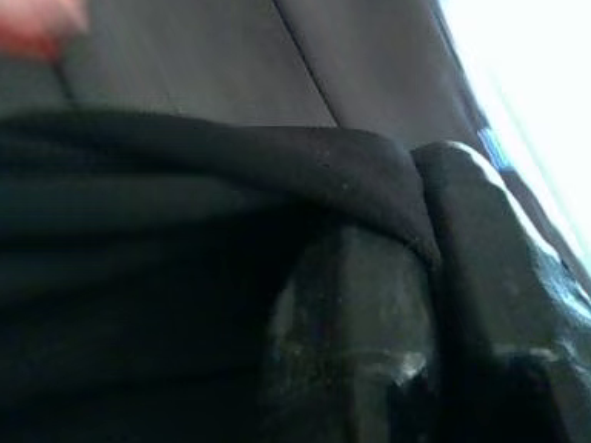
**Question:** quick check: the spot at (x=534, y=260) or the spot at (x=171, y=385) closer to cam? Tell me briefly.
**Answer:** Closer: the spot at (x=534, y=260)

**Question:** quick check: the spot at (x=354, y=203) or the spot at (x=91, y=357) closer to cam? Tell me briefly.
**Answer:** Closer: the spot at (x=354, y=203)

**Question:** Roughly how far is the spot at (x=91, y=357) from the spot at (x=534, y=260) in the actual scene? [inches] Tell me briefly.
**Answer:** Roughly 2.4 inches in a straight line.

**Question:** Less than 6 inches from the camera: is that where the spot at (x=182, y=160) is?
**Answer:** Yes

